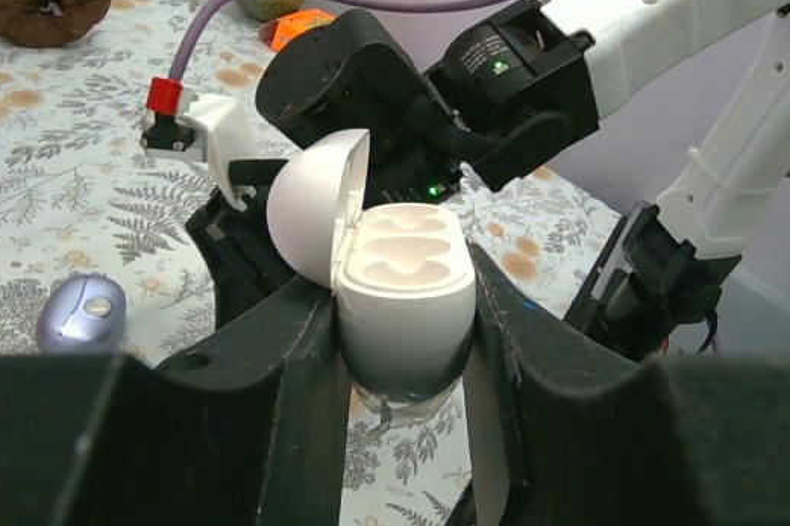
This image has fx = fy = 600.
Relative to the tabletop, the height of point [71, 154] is 0.000 m.
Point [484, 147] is 0.232 m above the tabletop.
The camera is 0.370 m above the tabletop.
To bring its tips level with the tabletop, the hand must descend 0.275 m.
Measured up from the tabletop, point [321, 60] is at 0.251 m.
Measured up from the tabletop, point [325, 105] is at 0.240 m.
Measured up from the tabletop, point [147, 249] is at 0.000 m.
